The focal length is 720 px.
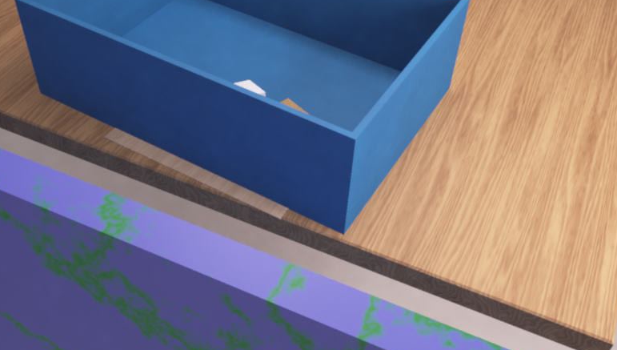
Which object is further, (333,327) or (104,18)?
(104,18)

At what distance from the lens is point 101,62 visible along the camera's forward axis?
702 millimetres

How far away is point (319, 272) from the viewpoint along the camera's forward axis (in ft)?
5.029

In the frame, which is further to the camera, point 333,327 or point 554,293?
point 554,293

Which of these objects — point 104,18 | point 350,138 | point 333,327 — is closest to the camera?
point 333,327

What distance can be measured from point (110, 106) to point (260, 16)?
255 mm

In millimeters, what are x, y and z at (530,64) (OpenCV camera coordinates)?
(268, -134, 874)

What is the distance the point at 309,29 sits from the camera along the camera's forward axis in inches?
34.63

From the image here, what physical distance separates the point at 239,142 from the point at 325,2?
25.9 centimetres

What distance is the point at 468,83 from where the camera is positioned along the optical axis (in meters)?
0.842

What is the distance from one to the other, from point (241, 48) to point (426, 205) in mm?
312

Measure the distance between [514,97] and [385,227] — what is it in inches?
10.24

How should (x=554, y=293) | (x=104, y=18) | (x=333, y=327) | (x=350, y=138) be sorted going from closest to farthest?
1. (x=333, y=327)
2. (x=350, y=138)
3. (x=554, y=293)
4. (x=104, y=18)

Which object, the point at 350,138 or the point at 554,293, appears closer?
the point at 350,138

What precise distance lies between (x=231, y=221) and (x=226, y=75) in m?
0.828

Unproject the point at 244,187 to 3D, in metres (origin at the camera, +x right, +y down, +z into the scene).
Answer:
(-0.063, 0.012, 0.706)

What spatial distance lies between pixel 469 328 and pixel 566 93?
735mm

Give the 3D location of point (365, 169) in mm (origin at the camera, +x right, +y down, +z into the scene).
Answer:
(51, -5, 648)

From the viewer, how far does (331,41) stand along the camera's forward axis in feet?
2.864

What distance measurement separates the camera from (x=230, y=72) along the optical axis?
832 mm

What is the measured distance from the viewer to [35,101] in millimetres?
786

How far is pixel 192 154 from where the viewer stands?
71.8cm

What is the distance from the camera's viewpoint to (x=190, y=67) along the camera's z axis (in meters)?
0.644
